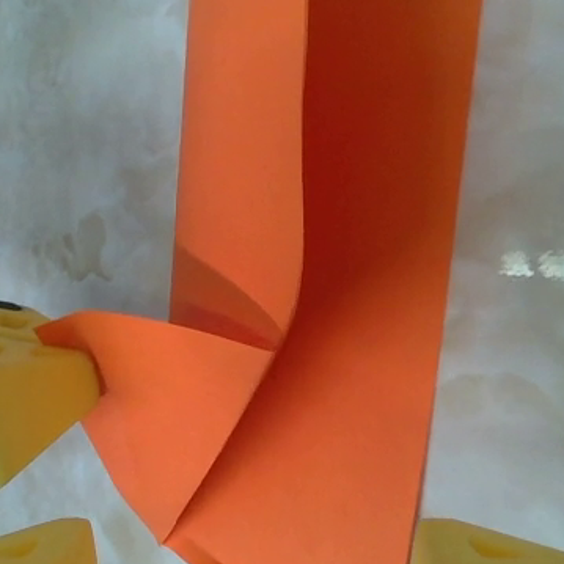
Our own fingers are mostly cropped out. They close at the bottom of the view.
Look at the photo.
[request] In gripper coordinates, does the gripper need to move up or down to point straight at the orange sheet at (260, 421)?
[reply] Down.
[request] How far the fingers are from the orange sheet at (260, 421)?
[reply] 8.1 centimetres.
